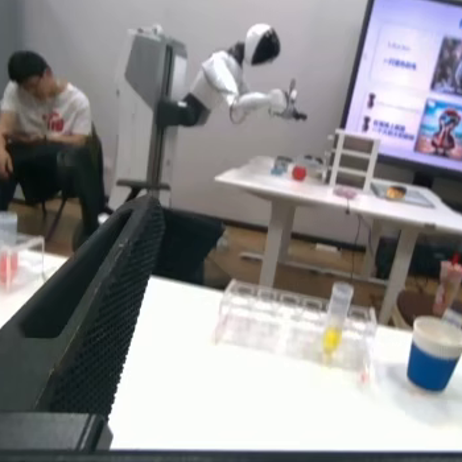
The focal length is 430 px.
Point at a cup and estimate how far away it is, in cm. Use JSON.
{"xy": [438, 338], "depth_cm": 60.6}
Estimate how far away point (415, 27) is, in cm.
286.5
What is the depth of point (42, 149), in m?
2.378
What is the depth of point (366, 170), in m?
2.188
